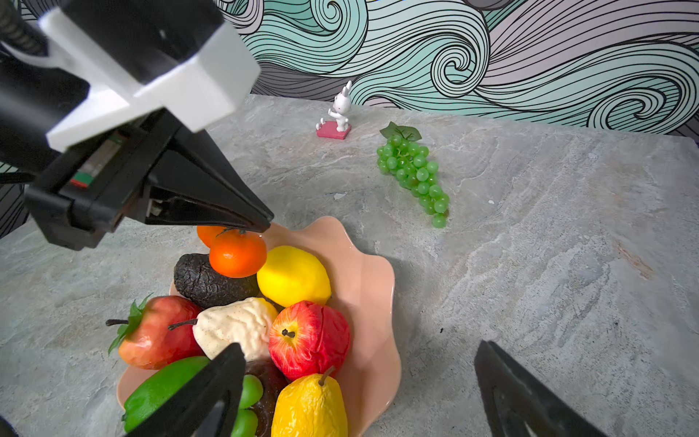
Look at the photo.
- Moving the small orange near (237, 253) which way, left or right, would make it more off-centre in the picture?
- left
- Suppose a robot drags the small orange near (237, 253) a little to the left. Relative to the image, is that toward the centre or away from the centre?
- away from the centre
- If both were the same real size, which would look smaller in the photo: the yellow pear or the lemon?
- the lemon
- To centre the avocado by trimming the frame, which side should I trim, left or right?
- right
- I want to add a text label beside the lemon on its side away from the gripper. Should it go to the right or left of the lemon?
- left
